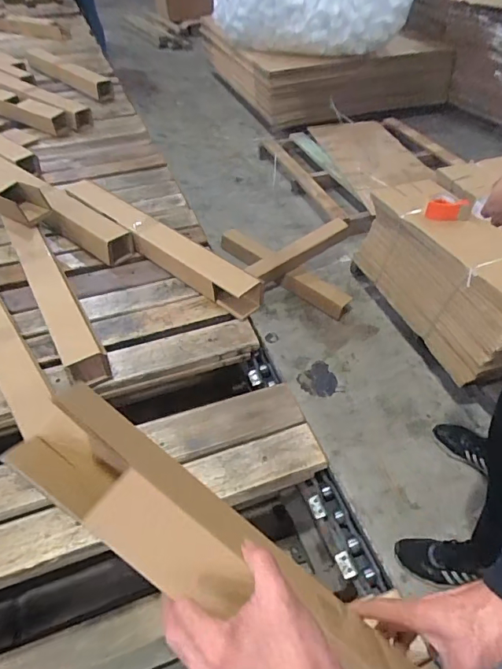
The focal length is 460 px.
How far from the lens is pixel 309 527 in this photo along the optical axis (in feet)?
3.37

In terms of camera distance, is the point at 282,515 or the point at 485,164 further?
the point at 485,164

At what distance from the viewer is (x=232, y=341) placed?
3.291 ft

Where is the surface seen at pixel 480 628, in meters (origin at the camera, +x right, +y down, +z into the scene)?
(0.187, 0.240, 0.378)

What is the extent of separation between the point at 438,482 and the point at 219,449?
2.795 feet

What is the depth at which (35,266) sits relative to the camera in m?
1.10

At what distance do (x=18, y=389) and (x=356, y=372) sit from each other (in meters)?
1.15

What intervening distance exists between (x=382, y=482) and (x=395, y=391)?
1.149ft

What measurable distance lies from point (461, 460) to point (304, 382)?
545 millimetres

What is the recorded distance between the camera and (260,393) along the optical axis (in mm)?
913

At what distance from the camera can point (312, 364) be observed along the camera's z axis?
1.68 metres

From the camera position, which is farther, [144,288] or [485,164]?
[485,164]

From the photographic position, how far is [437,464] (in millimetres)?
1408

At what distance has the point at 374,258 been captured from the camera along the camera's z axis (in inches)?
68.47

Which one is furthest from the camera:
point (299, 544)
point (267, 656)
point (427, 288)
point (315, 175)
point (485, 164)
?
point (315, 175)

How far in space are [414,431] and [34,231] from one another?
49.25 inches

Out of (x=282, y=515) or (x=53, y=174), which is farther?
(x=53, y=174)

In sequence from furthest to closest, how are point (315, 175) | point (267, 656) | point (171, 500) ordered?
1. point (315, 175)
2. point (171, 500)
3. point (267, 656)

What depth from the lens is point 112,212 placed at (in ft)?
3.96

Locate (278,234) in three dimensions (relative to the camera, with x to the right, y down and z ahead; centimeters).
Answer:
(13.6, -50.4, 232.6)

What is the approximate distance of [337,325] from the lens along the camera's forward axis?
182.5 centimetres

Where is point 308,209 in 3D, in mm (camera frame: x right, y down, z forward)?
(303, -653, 2424)

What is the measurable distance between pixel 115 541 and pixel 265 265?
5.226ft
